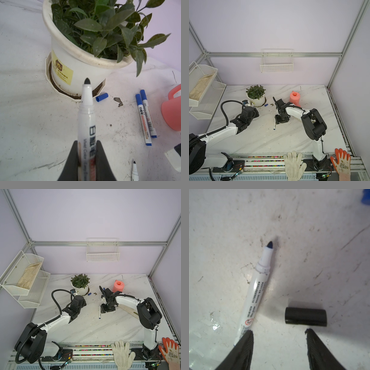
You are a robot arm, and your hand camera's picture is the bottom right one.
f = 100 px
Is the black cap at (305, 316) left or right of the robot hand?
1) right 2) left
Answer:
1) right
To point my fingers straight at the black cap at (305, 316), up or down in my image?
1) down 2) up
Answer:
2) up
